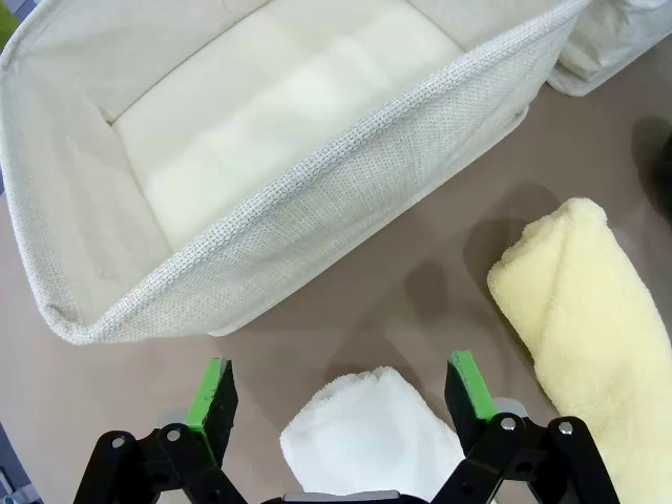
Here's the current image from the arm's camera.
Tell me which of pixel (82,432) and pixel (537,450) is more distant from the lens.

Pixel (82,432) is deeper.

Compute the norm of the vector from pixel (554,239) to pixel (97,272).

Straight line: 22.9 cm.

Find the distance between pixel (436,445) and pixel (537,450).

That's roughly 8.6 cm.

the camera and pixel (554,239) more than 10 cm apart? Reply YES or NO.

YES.

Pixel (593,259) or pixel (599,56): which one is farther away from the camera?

Pixel (599,56).

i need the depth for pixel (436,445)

It's roughly 16.3 cm from the lens.

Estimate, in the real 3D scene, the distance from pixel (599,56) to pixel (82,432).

Somewhere around 49.9 cm.

